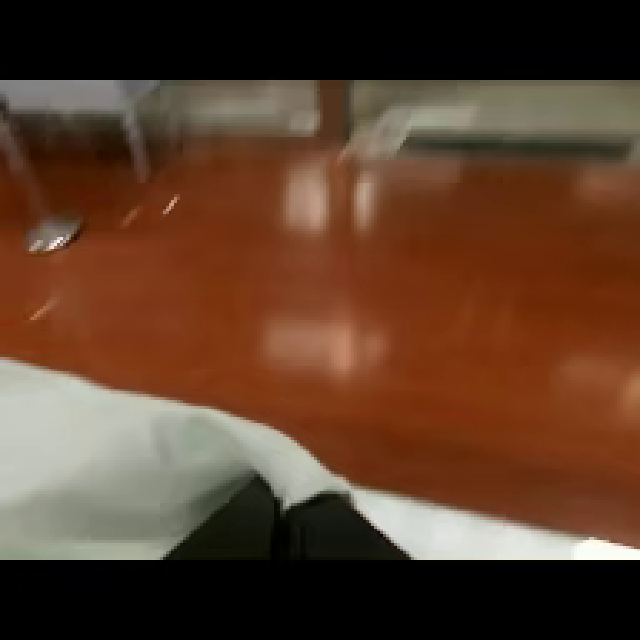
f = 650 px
Q1. Does the gap between the lens and point <541, 187> exceed 0.8 m?
[A] No [B] Yes
A1. B

Q2. Can you see whether point <515, 430> or point <84, 230> is farther from the camera?
[A] point <84, 230> [B] point <515, 430>
A2. A

Q3. Distance of point <401, 232> from the lens?
[A] 1.2 m [B] 4.2 m [C] 0.7 m [D] 2.3 m
A3. A

Q4. What's the camera depth reading for point <584, 201>?
[A] 0.6 m [B] 1.2 m [C] 1.8 m [D] 0.8 m
A4. B

Q5. Depth to point <604, 258>, please.
[A] 1.9 m [B] 1.1 m
A5. B

Q6. Estimate the camera's range to point <478, 184>.
[A] 2.7 m [B] 1.3 m
A6. B

